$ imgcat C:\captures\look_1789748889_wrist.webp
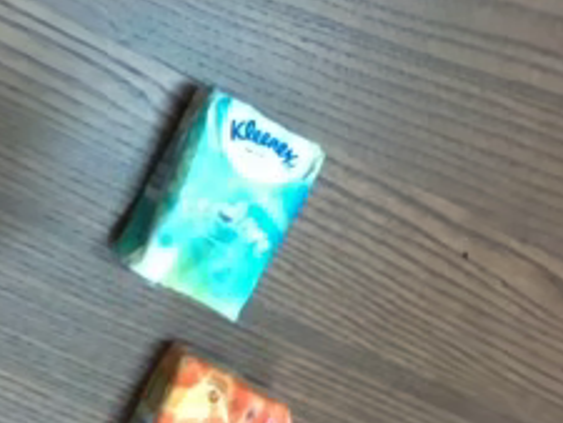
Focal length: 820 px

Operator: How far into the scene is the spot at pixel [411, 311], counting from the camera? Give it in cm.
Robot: 37.7 cm
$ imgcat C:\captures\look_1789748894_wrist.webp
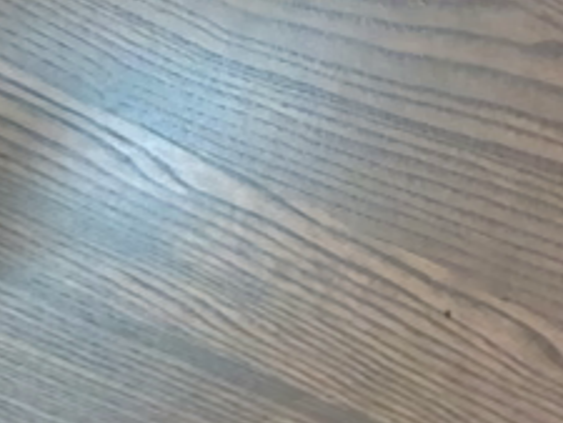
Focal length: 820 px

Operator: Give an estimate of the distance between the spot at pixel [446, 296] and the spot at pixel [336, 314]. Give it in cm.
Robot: 5.3 cm
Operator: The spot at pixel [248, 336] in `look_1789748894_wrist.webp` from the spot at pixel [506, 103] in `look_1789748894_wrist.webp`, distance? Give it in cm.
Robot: 15.5 cm
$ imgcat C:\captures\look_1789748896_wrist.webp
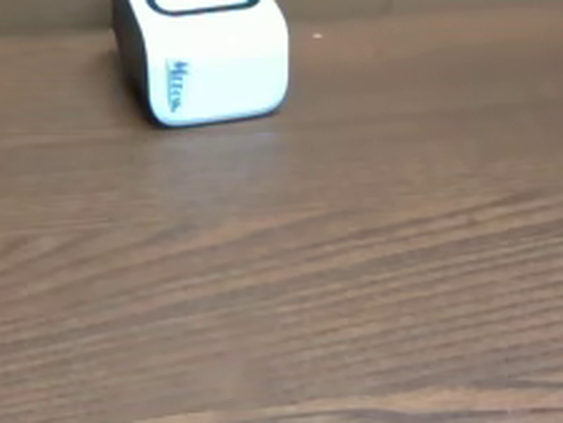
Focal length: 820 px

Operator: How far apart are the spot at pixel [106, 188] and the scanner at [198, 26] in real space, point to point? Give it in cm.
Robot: 11.3 cm
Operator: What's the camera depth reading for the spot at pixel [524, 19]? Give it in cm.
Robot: 67.8 cm
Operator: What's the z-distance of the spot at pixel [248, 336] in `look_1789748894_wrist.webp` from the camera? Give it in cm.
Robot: 35.3 cm
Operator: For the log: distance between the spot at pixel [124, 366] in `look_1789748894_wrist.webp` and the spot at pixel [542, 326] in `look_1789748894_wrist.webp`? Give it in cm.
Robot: 19.5 cm
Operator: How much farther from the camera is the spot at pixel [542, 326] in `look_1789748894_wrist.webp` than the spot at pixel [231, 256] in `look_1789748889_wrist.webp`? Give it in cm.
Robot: 10.2 cm
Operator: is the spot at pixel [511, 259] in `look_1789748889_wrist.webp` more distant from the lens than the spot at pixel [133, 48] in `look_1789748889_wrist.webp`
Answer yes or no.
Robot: yes
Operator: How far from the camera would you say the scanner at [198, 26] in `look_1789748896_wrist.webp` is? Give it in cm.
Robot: 46.9 cm
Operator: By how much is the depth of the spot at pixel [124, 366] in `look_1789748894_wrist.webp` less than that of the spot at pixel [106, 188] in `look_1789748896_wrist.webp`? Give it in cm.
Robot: 9.8 cm
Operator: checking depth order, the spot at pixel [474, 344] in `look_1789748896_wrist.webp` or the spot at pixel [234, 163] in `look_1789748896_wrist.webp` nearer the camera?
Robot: the spot at pixel [474, 344] in `look_1789748896_wrist.webp`
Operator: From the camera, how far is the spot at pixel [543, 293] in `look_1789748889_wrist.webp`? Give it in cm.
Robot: 40.1 cm
